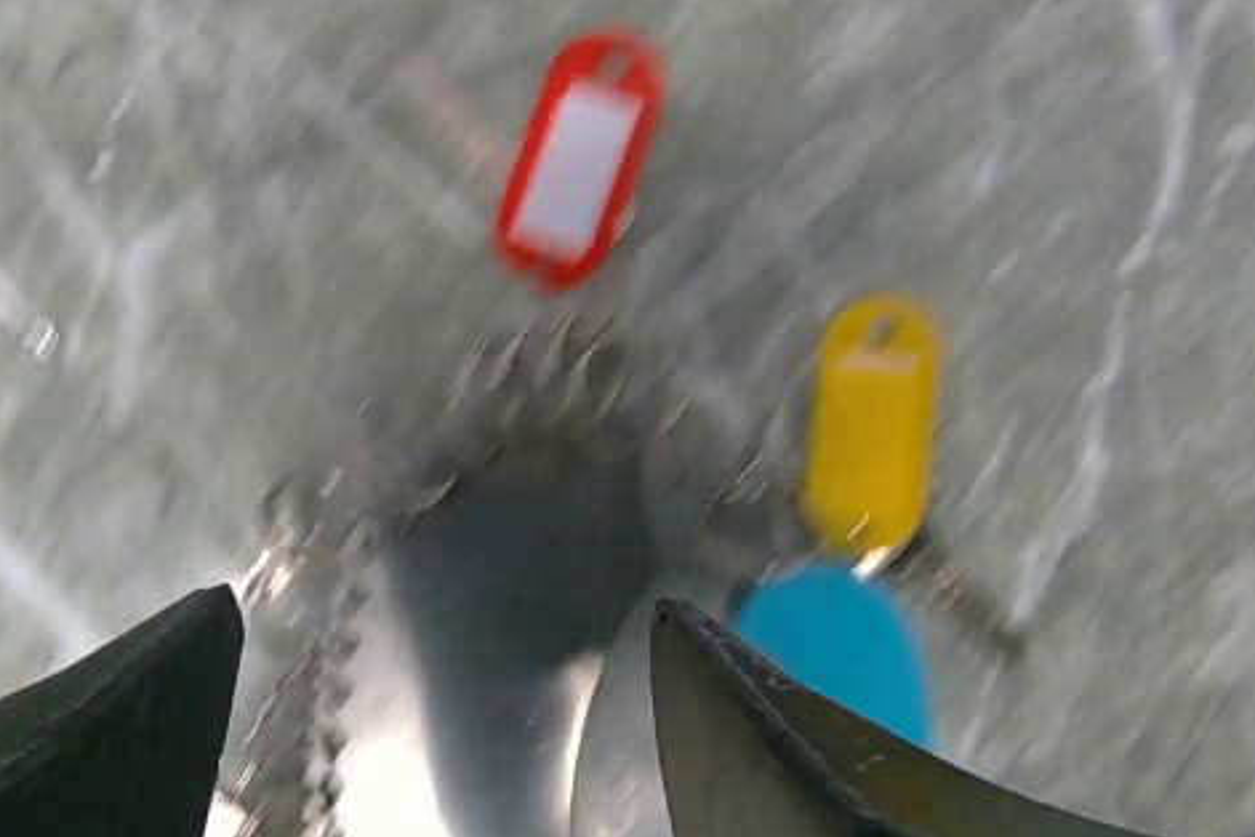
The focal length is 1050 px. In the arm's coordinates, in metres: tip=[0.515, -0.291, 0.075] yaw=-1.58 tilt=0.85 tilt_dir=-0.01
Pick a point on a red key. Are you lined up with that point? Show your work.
Red key: pixel (600, 102)
Where the gripper would land if lowered vertically: (452, 571)
Error right in the picture ~ 0.026 m
Error up in the picture ~ 0.088 m
Picture right, in the arm's axes = (cos(yaw), sin(yaw)) = (cos(-1.58), sin(-1.58)) = (-0.009, -1.000)
Picture up, in the arm's axes = (-sin(yaw), cos(yaw)) = (1.000, -0.009)
Move = error right * picture right + error up * picture up = 0.026 * (-0.009, -1.000) + 0.088 * (1.000, -0.009) = (0.088, -0.027) m
Target = tip + move = (0.515, -0.291) + (0.088, -0.027) = (0.603, -0.318) m
Distance to move = sqrt(0.088**2 + (-0.027)**2) = 0.092 m
Lined up (within 0.02 m)? 0.092 >= 0.02, so no
